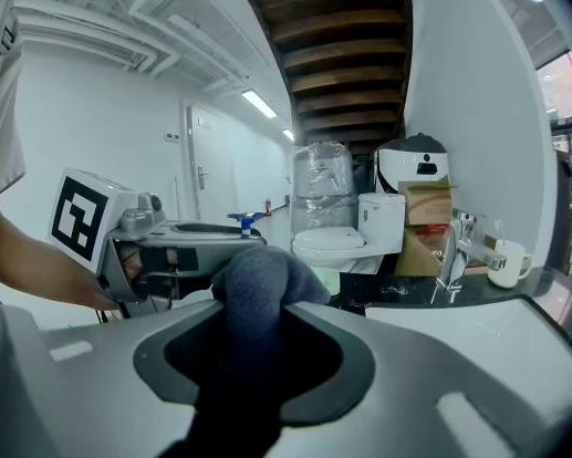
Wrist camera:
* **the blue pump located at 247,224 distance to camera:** 0.5ft
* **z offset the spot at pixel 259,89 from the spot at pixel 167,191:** 2.3ft
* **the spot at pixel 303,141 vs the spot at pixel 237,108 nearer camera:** The spot at pixel 303,141
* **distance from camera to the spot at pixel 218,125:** 7.4ft
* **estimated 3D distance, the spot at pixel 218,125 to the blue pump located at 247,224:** 9.4ft
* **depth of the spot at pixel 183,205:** 5.9ft
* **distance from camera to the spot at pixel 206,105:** 6.4ft
